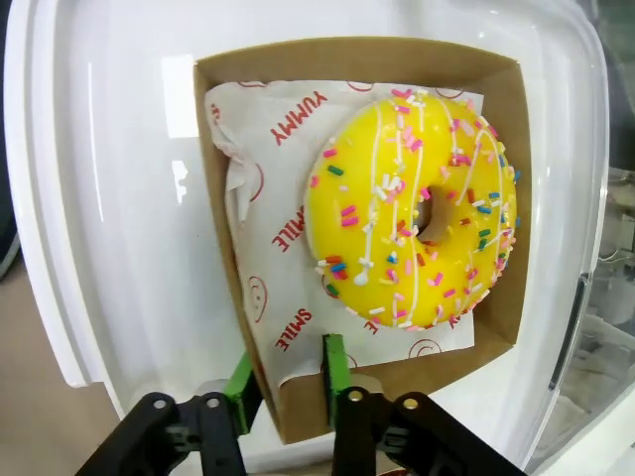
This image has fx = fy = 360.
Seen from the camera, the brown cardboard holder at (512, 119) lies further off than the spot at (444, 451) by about 5.4 cm.
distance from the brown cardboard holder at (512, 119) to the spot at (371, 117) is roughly 7.0 cm
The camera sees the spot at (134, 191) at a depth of 11.6 cm.
